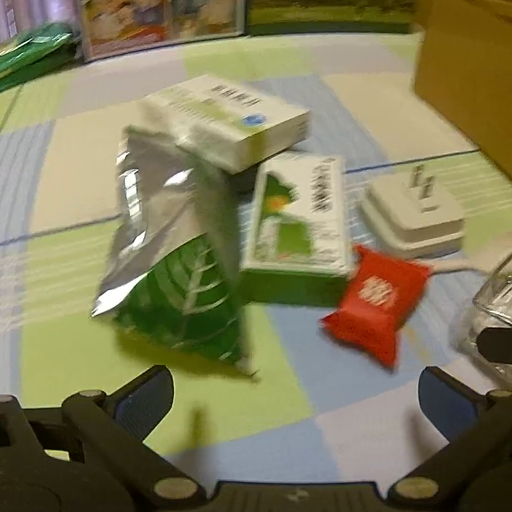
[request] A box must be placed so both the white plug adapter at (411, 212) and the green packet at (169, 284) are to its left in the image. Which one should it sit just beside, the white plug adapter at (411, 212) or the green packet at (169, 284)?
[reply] the white plug adapter
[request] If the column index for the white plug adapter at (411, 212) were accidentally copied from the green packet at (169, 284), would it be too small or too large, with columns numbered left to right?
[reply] too small
